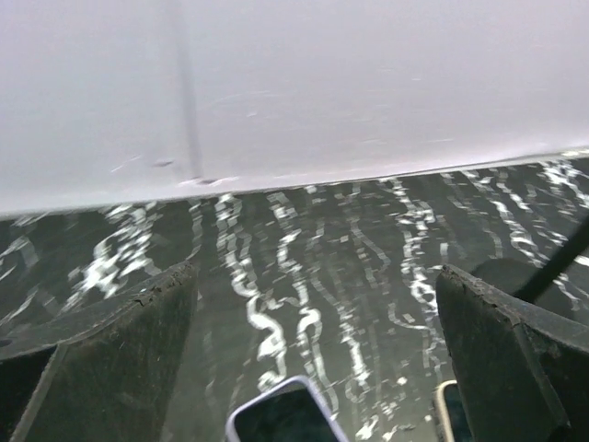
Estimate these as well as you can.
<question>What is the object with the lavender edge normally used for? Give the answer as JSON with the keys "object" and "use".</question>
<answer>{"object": "phone", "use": "calling, messaging and using apps"}</answer>
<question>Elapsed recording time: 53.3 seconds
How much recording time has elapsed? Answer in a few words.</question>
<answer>53.3 seconds</answer>
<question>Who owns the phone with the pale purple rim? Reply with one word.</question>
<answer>Unknown</answer>
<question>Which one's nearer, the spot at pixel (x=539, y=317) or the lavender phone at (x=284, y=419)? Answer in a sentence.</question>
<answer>The spot at pixel (x=539, y=317) sits closer.</answer>
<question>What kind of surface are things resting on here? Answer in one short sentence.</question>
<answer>They are on a dark surface with a white marble-like veined pattern.</answer>
